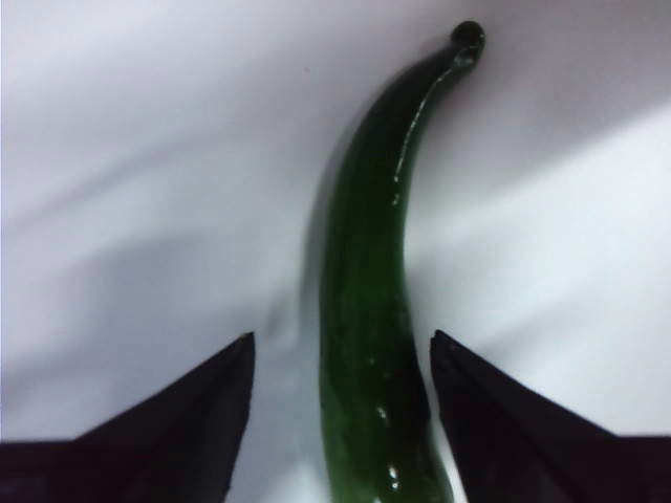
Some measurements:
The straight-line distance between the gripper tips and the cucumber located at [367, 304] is 1.8 cm.
